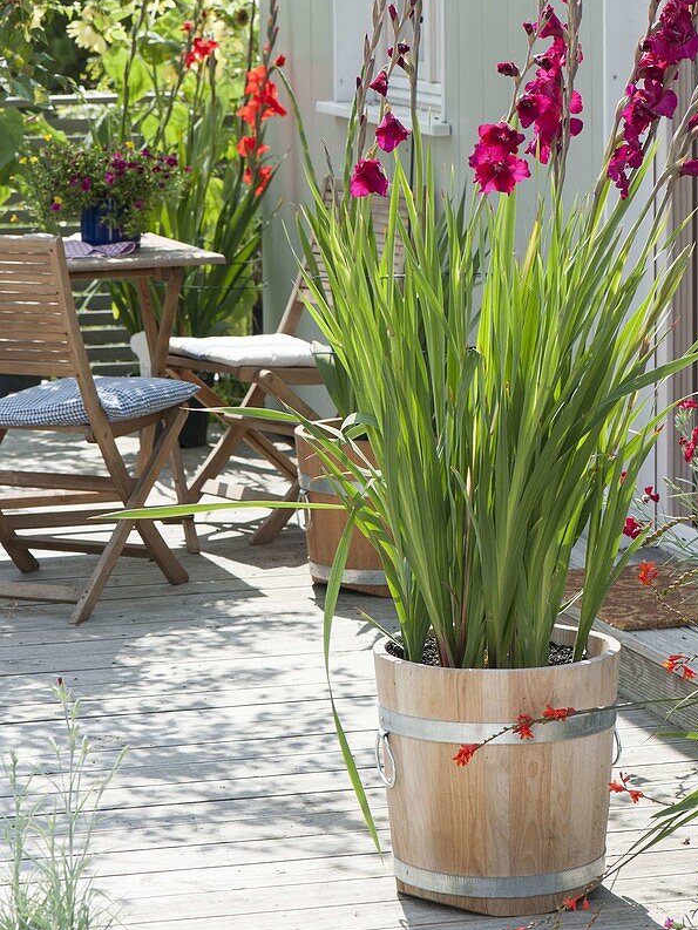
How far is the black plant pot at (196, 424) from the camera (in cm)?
1262.2
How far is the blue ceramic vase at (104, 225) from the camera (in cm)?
1010.3
